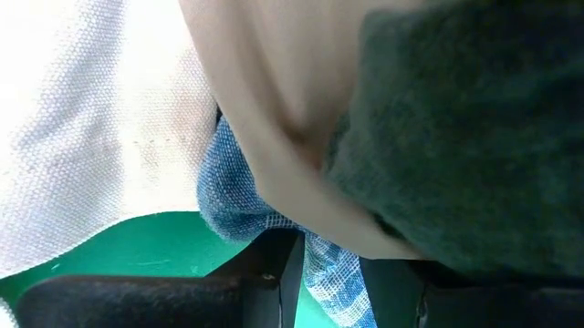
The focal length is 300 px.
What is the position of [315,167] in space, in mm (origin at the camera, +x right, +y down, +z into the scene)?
(6, 0, 88)

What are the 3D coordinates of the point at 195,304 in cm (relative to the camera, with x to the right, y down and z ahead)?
(-1.2, 1.7, 3.6)

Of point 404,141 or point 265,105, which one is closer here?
point 404,141

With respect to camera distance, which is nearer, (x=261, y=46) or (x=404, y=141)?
(x=404, y=141)

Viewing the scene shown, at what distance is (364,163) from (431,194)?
17mm

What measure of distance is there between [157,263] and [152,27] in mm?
78

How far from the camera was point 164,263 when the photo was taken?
0.343 feet

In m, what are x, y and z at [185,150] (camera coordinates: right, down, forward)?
(-0.035, -0.005, 0.095)

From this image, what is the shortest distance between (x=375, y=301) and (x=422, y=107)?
55mm

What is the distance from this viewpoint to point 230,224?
9.9 cm

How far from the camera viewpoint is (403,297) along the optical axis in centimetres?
6.5

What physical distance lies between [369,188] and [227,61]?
54 mm

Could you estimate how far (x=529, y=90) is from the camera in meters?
0.052

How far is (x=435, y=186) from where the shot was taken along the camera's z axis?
0.062m

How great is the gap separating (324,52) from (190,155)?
53 mm

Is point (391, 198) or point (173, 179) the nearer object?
point (391, 198)

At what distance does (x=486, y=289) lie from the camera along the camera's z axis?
4.0 cm

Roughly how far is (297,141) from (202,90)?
3.5cm

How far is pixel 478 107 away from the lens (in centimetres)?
5.6

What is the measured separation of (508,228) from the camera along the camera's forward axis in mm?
56

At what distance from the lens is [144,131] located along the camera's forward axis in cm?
9.1
